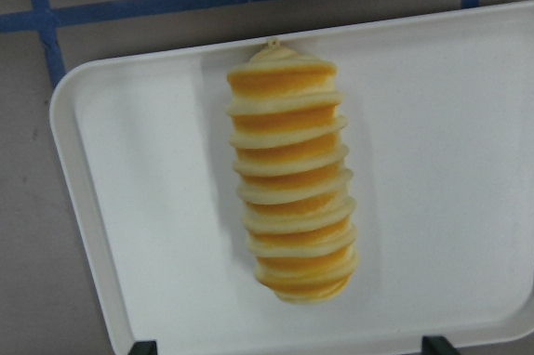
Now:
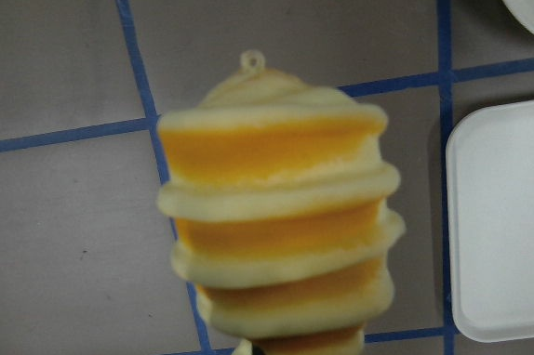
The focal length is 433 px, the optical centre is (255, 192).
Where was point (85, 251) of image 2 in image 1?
out of view
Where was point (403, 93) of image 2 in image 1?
out of view
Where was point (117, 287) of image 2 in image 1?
out of view
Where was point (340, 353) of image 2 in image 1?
moved
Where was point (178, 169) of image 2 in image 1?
moved
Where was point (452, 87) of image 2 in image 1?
[57, 34]
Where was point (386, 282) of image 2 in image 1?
moved
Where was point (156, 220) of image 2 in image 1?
out of view
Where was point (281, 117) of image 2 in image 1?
moved
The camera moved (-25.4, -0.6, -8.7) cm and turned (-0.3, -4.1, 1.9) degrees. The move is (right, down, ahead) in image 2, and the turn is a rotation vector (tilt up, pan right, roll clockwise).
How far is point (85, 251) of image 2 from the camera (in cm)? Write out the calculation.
In image 1: out of view, so can't triangulate
Estimated depth ≈ 40.9 cm
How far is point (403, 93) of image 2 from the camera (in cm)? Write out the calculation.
In image 1: out of view, so can't triangulate
Estimated depth ≈ 34.4 cm
